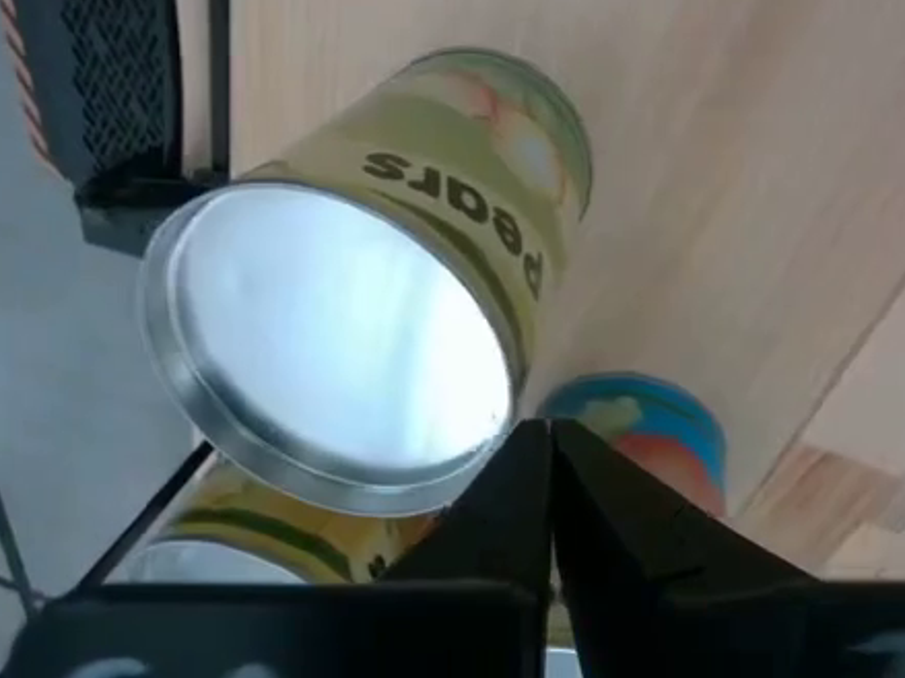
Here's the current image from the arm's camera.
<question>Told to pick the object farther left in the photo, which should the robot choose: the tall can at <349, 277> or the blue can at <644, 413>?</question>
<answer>the tall can</answer>
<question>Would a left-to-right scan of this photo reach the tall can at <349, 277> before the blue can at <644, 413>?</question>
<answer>yes</answer>
